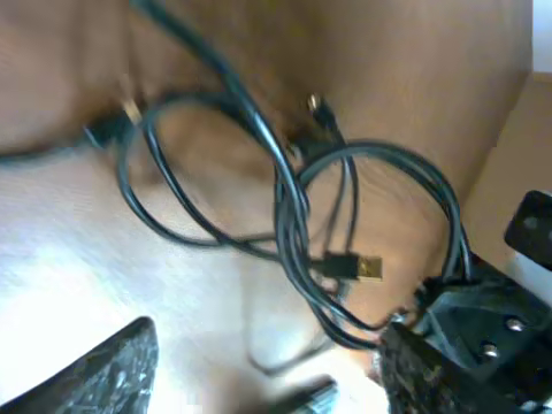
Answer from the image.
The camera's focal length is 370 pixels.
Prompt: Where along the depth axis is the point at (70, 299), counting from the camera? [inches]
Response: roughly 8.5 in

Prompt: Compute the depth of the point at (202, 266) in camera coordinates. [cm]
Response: roughly 28.7 cm

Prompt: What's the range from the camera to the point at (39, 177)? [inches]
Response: roughly 7.0 in

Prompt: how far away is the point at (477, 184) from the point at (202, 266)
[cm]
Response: roughly 82.2 cm

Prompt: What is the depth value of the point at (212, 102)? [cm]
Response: roughly 23.6 cm

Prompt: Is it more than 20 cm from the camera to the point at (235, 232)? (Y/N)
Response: Y

